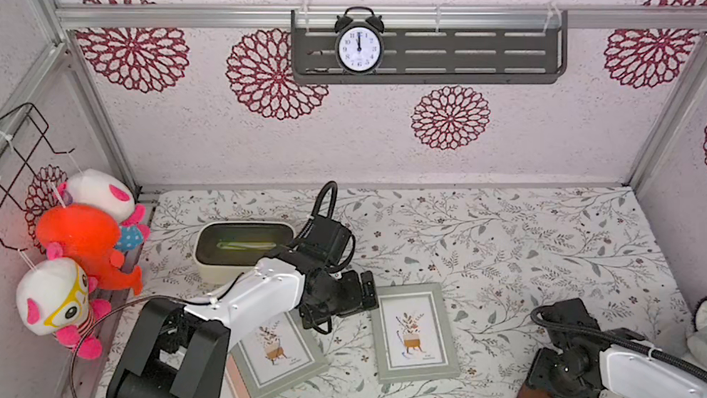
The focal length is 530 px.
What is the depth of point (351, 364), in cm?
96.1
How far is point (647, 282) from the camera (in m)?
1.076
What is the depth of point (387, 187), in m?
1.261
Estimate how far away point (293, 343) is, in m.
0.975
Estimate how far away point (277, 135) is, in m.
1.172
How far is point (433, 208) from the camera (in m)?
1.209
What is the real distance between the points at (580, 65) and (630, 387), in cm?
68.9
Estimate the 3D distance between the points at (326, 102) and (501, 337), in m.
0.589
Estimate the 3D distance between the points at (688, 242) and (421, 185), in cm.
57.5
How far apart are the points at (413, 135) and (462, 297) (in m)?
0.382
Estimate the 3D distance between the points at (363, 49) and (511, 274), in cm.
53.2
